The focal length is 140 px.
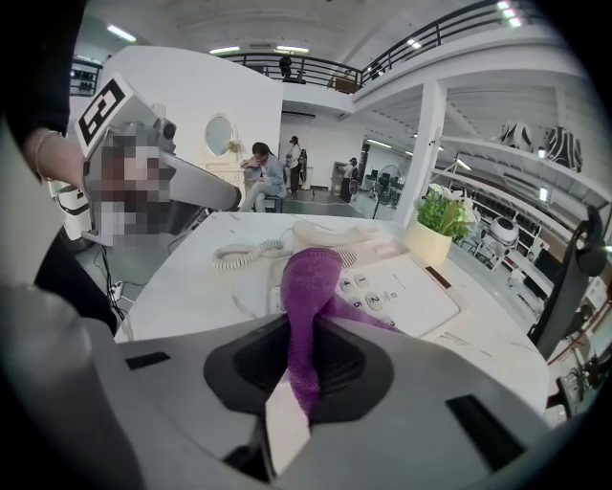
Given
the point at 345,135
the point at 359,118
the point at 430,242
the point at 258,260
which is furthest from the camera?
the point at 345,135

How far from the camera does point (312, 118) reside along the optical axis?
355.8 centimetres

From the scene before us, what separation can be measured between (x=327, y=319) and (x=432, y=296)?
12.3 centimetres

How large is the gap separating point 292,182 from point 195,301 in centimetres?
435.8

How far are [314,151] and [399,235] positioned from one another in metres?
4.712

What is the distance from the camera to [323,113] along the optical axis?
3.498m

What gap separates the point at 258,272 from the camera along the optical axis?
217 millimetres

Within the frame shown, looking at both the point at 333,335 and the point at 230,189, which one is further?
the point at 230,189

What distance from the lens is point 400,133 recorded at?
350.8 cm

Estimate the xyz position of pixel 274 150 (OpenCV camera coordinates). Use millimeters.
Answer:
(-452, -1409, 1975)

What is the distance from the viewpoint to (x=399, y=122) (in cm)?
296.0

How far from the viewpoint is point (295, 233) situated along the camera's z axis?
0.917ft

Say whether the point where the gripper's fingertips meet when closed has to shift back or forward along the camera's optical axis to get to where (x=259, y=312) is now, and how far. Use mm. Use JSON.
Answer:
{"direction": "forward", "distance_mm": 51}

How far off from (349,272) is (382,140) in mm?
5802

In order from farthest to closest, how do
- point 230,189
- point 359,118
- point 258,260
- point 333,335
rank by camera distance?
point 359,118
point 258,260
point 230,189
point 333,335

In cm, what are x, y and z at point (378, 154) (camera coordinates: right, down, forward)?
(249.7, -299.0, 415.1)

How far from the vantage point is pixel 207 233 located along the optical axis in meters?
0.306

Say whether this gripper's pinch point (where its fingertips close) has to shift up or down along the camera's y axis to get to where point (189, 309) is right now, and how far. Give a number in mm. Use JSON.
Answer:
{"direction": "down", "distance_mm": 29}

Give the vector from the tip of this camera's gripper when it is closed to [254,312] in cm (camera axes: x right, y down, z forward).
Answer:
(-5.2, 3.0, 5.1)

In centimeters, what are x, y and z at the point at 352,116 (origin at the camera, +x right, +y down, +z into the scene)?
(143.5, -379.4, 340.2)

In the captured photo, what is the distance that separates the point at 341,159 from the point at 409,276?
17.027 ft

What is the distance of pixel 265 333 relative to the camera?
0.072m

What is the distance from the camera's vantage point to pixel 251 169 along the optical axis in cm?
173.8

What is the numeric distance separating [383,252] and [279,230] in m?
0.247

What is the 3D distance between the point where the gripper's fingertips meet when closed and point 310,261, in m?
0.041

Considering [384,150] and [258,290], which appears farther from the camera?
[384,150]

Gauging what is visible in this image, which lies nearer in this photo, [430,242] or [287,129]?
[430,242]
